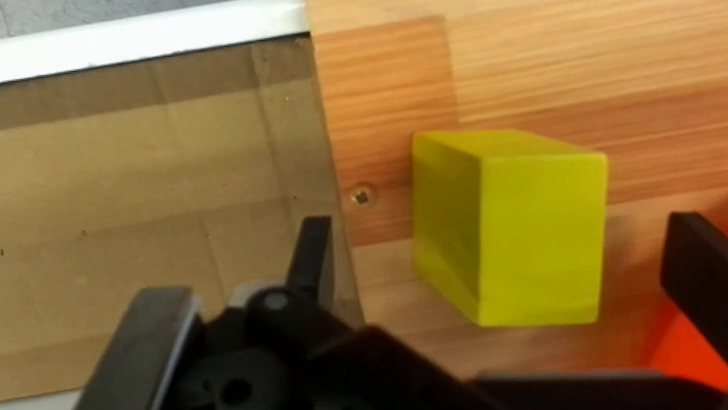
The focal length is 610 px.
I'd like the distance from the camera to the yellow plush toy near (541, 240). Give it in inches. It's about 5.1 in away.
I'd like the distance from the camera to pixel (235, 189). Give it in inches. It's about 10.7 in away.
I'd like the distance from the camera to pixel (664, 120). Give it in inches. It's about 6.6 in away.
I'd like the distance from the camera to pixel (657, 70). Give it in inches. It's about 6.4 in away.
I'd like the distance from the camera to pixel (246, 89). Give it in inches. It's about 10.0 in away.
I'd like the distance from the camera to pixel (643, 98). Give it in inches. It's about 6.5 in away.
